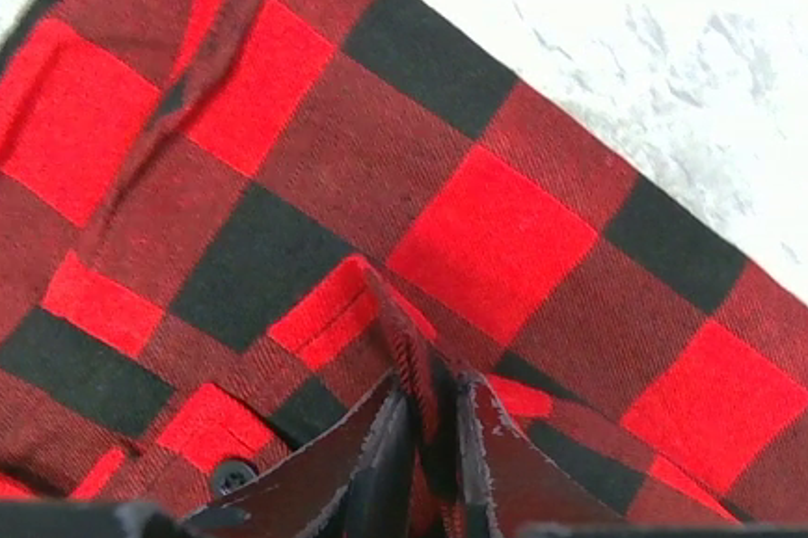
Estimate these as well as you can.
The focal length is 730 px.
To be in line with the plaid shirt near [226, 153], the fingertips should slide 0.052 m left.
The camera sees the plaid shirt near [226, 153] at a depth of 0.175 m.
